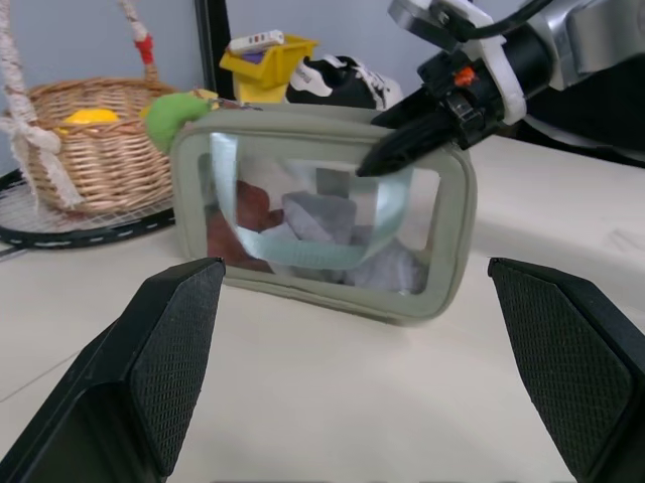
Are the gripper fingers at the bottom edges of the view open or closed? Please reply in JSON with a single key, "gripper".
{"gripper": "open"}
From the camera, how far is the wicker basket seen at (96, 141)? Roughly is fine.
40 centimetres.
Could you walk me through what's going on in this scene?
A robot arm reaches in from the upper right, its dark gripper touching or hovering by a grey-green zip pouch with a clear window and a pale blue strap. Behind it on the white surface are a woven container with a rope-wrapped handle, a black and white shoe and a yellow bin holding small items. Two black textured fingers frame the view in the foreground.
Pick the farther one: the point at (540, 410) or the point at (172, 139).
The point at (172, 139).
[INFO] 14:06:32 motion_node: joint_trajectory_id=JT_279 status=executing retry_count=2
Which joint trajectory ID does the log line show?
The joint trajectory ID in the log is JT_279.
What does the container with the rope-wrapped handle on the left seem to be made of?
Woven wicker
